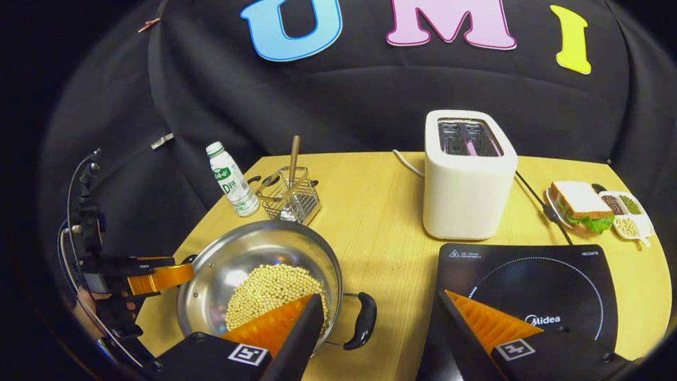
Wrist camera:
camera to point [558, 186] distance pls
The camera is 11.9 in from point [558, 186].
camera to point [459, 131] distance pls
The camera is 13.0 in from point [459, 131].
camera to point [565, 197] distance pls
The camera is 10.8 in from point [565, 197].
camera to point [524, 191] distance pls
The camera is 14.6 in from point [524, 191].
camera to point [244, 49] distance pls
The camera is 22.1 in from point [244, 49].
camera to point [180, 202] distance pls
The camera is 34.1 in from point [180, 202].
